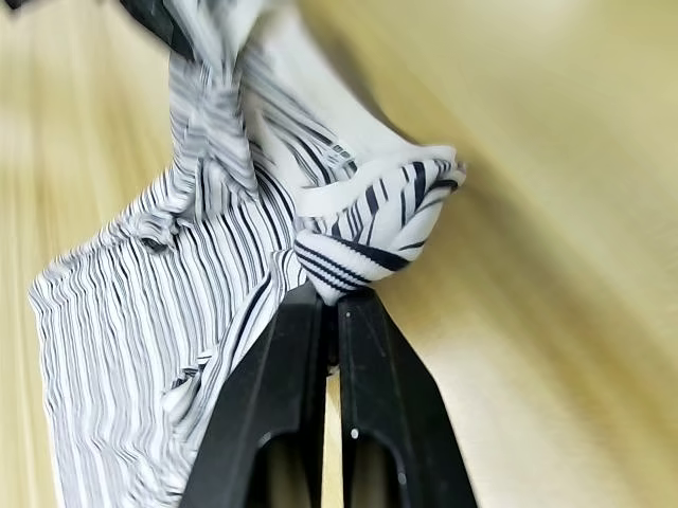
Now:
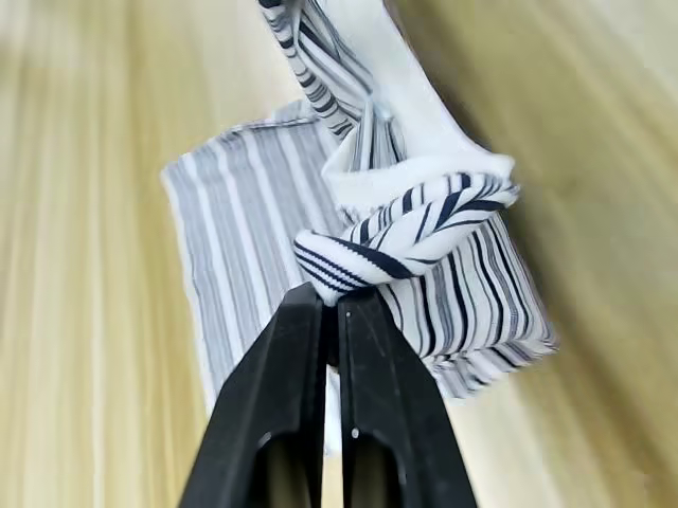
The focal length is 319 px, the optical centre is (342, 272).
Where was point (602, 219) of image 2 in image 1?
[414, 284]
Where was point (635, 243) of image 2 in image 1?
[447, 306]
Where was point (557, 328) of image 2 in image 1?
hidden
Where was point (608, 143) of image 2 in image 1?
hidden
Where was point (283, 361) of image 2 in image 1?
on the gripper
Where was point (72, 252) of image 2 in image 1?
out of view
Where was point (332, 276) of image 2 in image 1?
moved
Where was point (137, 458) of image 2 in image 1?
out of view
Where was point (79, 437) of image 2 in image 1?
out of view
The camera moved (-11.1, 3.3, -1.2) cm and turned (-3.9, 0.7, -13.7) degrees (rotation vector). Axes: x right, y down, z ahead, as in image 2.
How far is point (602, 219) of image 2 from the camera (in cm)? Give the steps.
Match in image 1: (414, 284)
Lens distortion: small
Corrected for the turn = (414, 284) rotated by (3.9, -0.7, 13.7) degrees = (408, 279)
Disparity in x = 408 - 602 = -194 px
Pixels from centre = 408 - 342 = 66 px
Depth = (focal length * move right - pixels from centre * move ahead) / disparity = (319 * (-11.1) - 66 * (-1.2)) / (-194) = (-3540.9 - (-79.2)) / (-194) = -3461.7 / (-194) = 17.8 cm
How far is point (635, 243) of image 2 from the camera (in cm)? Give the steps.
Match in image 1: (447, 306)
Lens distortion: small
Corrected for the turn = (447, 306) rotated by (3.9, -0.7, 13.7) degrees = (434, 307)
Disparity in x = 434 - 635 = -201 px
Pixels from centre = 434 - 342 = 92 px
Depth = (focal length * move right - pixels from centre * move ahead) / disparity = (319 * (-11.1) - 92 * (-1.2)) / (-201) = (-3540.9 - (-110.4)) / (-201) = -3430.5 / (-201) = 17.1 cm
